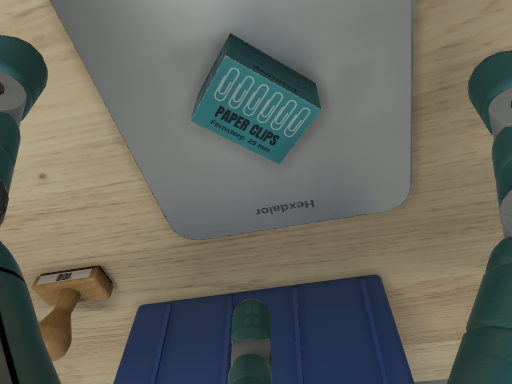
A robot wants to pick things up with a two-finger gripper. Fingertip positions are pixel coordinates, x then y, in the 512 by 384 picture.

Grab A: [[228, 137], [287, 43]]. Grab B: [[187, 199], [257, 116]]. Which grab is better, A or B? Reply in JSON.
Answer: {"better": "A", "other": "finger_hits_object"}

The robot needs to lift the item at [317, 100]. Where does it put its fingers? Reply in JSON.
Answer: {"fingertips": [[178, 52], [324, 130]]}

